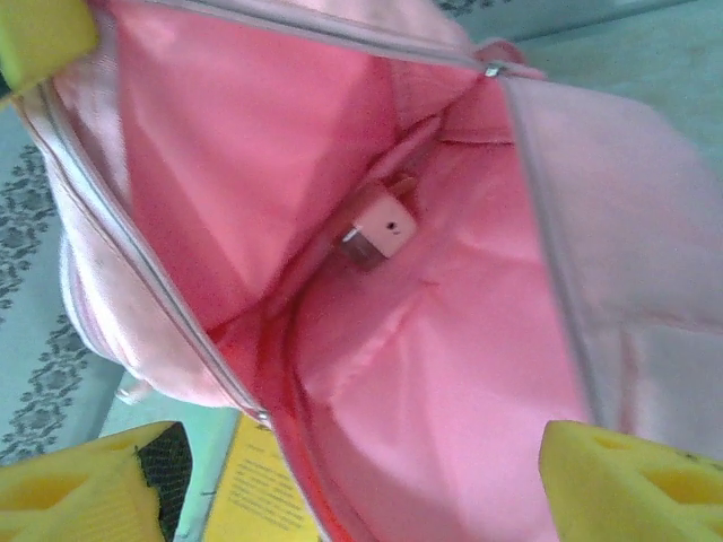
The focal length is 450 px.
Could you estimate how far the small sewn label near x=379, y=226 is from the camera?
399 mm
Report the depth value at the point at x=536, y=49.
498 mm
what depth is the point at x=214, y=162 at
269 mm
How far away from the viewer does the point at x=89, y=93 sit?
150 mm
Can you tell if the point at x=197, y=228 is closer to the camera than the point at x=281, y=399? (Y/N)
Y
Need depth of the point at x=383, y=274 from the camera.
403 mm
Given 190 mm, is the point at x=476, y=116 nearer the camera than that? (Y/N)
N
